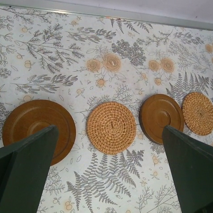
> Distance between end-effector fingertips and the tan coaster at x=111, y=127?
approx. 7 inches
